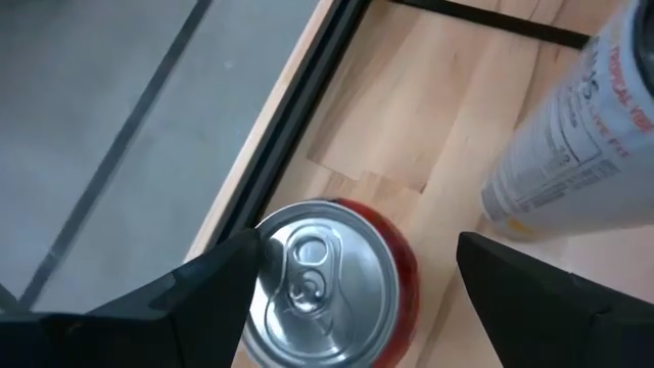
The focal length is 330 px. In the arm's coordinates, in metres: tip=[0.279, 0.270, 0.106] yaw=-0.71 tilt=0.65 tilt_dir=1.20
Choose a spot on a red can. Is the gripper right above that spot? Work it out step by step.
Red can: at (332, 281)
Going straight down, the gripper lands at: (360, 244)
Offset right in the image ≈ -0.006 m
Offset up in the image ≈ -0.011 m
Image right, in the arm's axes = (cos(yaw), sin(yaw)) = (cos(-0.71), sin(-0.71)) = (0.758, -0.652)
Image up, in the arm's axes = (-sin(yaw), cos(yaw)) = (0.652, 0.758)
Move = offset right × image right + offset up × image up = -0.006 × (0.758, -0.652) + (-0.011) × (0.652, 0.758) = (-0.012, -0.004) m
Goal = tip + move = (0.279, 0.270) + (-0.012, -0.004) = (0.267, 0.266) m
Distance to move = √((-0.012)² + (-0.004)²) = 0.013 m
Lined up (within 0.02 m)? 0.013 < 0.02, so yes
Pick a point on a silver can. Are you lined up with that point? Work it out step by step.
Silver can: at (577, 122)
Going straight down, the gripper lands at: (360, 244)
Offset right in the image ≈ 0.061 m
Offset up in the image ≈ 0.029 m
Image right, in the arm's axes = (cos(yaw), sin(yaw)) = (cos(-0.71), sin(-0.71)) = (0.758, -0.652)
Image up, in the arm's axes = (-sin(yaw), cos(yaw)) = (0.652, 0.758)
Move = offset right × image right + offset up × image up = 0.061 × (0.758, -0.652) + 0.029 × (0.652, 0.758) = (0.065, -0.018) m
Goal = tip + move = (0.279, 0.270) + (0.065, -0.018) = (0.344, 0.252) m
Distance to move = √(0.065² + (-0.018)²) = 0.067 m
Lined up (within 0.02 m)? 0.067 ≥ 0.02, so no
